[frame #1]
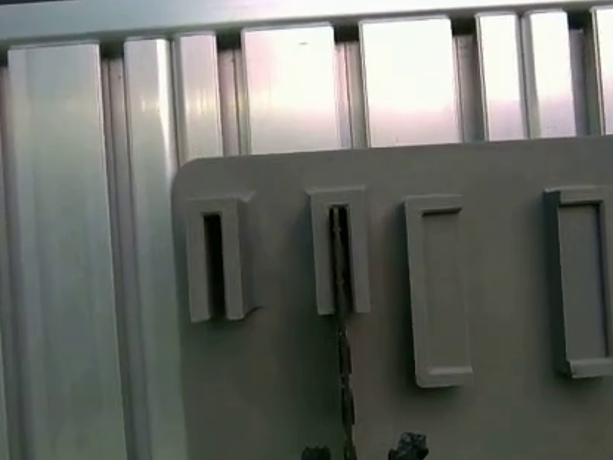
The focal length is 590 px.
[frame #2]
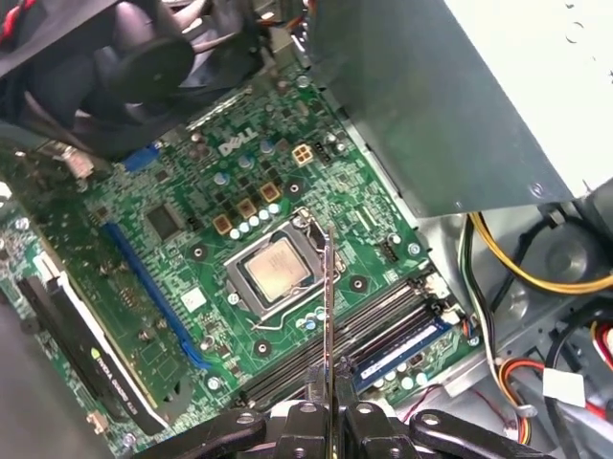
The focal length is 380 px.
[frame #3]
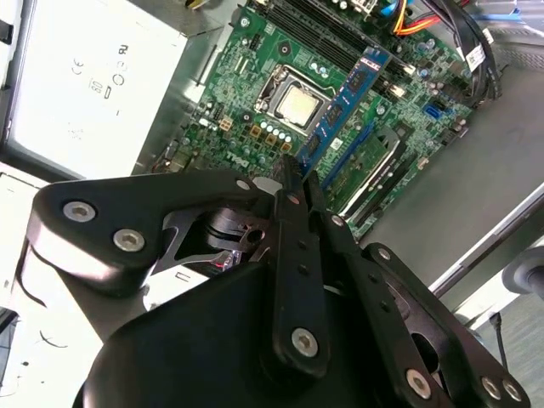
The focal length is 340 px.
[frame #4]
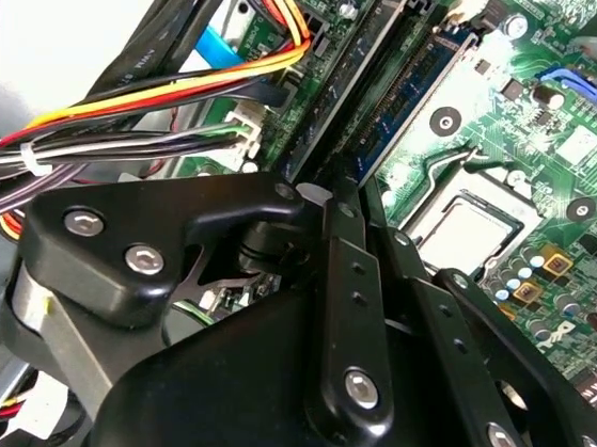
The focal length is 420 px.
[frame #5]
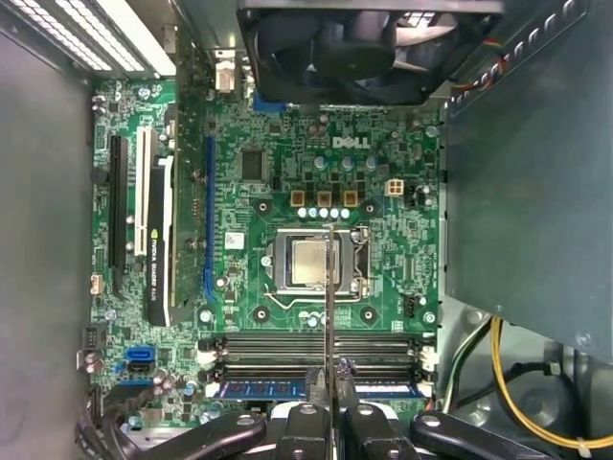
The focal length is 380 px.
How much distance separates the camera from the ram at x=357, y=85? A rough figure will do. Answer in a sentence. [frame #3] The ram at x=357, y=85 appears at a camera distance of 150 mm.
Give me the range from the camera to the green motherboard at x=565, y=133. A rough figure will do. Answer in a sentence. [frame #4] The picture puts the green motherboard at x=565, y=133 at a depth of 161 mm.
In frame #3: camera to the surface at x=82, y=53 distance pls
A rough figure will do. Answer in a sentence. The estimated depth of the surface at x=82, y=53 from the camera is 188 mm.
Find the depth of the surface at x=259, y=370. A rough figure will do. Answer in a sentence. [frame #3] From where the picture was taken, the surface at x=259, y=370 is about 63 mm away.
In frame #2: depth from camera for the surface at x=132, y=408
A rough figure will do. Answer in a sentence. The surface at x=132, y=408 appears at a camera distance of 176 mm.
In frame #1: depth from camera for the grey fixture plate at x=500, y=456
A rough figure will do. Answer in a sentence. Seen from the camera, the grey fixture plate at x=500, y=456 lies at a depth of 188 mm.
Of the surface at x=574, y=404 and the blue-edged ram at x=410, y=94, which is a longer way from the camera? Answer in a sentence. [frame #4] Between the surface at x=574, y=404 and the blue-edged ram at x=410, y=94, the object deeper in the scene is the blue-edged ram at x=410, y=94.
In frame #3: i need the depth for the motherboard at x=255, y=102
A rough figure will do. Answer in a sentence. The picture puts the motherboard at x=255, y=102 at a depth of 339 mm.
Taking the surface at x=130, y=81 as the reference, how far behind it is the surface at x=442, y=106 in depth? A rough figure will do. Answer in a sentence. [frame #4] Depth-wise, the surface at x=442, y=106 exceeds the surface at x=130, y=81 by 51 mm.
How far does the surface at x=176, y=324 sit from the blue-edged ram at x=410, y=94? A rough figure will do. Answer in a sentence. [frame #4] Measured in 3D, the distance from the blue-edged ram at x=410, y=94 to the surface at x=176, y=324 is 167 mm.
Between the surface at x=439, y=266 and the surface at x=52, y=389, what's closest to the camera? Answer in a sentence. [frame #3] Between the surface at x=52, y=389 and the surface at x=439, y=266, the nearer to the camera turns out to be the surface at x=439, y=266.
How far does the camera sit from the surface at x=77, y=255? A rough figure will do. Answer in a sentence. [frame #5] The distance between the camera and the surface at x=77, y=255 comes out to 253 mm.
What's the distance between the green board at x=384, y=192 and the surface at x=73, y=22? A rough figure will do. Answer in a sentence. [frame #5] The distance from the green board at x=384, y=192 to the surface at x=73, y=22 is 207 mm.
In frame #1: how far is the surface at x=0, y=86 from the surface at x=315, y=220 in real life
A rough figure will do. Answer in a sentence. The distance from the surface at x=315, y=220 to the surface at x=0, y=86 is 120 mm.
